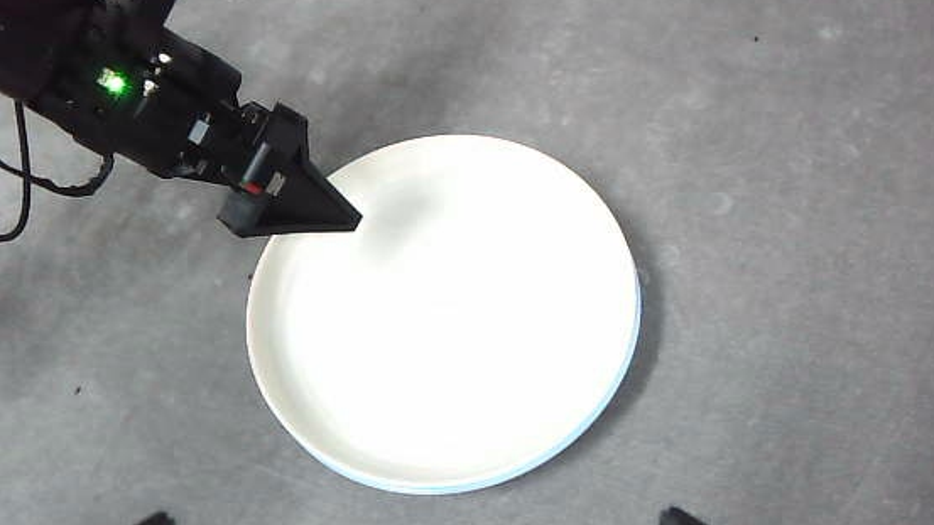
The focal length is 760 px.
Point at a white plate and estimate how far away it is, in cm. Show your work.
Pixel: (434, 346)
Edges: (309, 451), (582, 179)
Apparent span = sqrt((582 - 309)^2 + (451 - 179)^2) = 385 px
Physical span: about 20.2 cm
Distance from the camera = focal length * physical span / apparent span = 760 * 20.2 / 385 = 39.9 cm
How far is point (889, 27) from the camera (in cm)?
44.2
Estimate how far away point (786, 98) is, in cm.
43.6
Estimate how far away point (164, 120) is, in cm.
33.5
